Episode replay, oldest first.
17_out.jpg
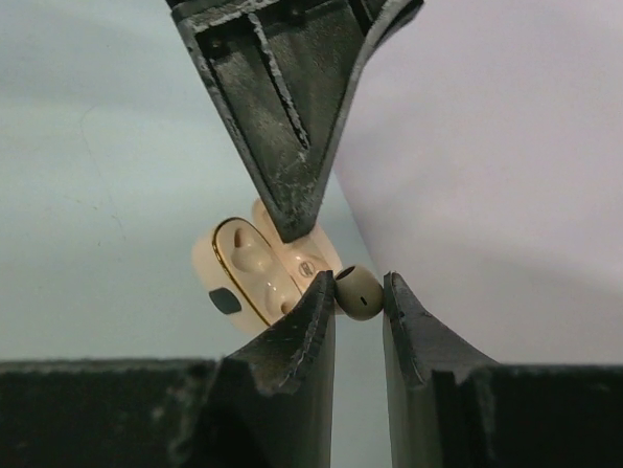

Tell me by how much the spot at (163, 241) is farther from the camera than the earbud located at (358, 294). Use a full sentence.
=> The range offset of the spot at (163, 241) beyond the earbud located at (358, 294) is 37 cm.
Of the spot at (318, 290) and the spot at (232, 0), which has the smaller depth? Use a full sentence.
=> Between the spot at (318, 290) and the spot at (232, 0), the one more in the foreground is the spot at (318, 290).
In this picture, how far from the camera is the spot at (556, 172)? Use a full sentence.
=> Relative to the camera, the spot at (556, 172) sits at a depth of 56 cm.
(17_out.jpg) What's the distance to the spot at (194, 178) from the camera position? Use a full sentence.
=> From where the picture was taken, the spot at (194, 178) is about 58 cm away.
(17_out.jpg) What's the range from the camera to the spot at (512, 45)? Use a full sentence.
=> By my estimate, the spot at (512, 45) is 58 cm from the camera.
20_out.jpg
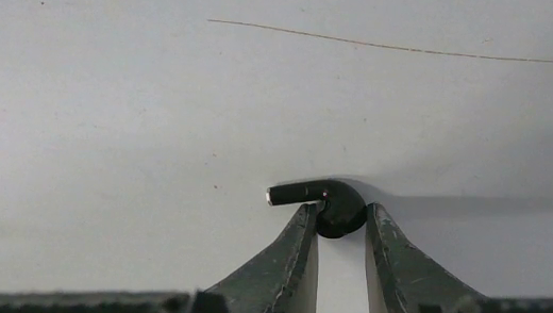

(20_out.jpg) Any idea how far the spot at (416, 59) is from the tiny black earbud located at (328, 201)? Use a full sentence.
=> The segment joining the spot at (416, 59) and the tiny black earbud located at (328, 201) has a length of 5 cm.
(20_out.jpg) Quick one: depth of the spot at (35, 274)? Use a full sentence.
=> The estimated depth of the spot at (35, 274) from the camera is 17 cm.
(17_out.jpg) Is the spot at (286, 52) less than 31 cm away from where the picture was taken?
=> Yes.
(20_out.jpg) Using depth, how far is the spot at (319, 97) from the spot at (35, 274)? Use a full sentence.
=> The spot at (319, 97) and the spot at (35, 274) sit about 12 cm from each other.
